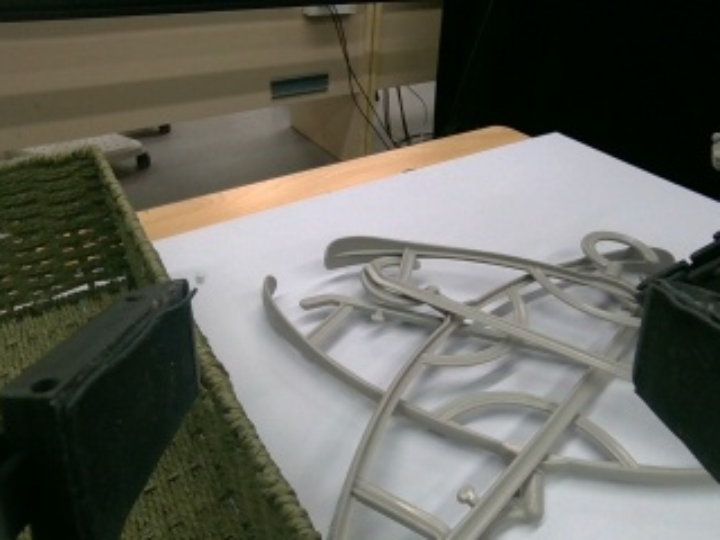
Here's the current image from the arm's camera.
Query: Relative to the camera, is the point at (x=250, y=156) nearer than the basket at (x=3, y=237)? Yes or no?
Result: no
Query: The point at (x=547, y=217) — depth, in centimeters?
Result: 51.9
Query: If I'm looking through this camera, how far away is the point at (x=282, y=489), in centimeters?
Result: 14.4
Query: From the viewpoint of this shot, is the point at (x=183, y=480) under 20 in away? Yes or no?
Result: yes
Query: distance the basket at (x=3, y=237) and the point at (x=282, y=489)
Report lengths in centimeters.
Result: 29.7
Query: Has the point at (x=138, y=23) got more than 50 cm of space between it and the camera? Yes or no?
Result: yes
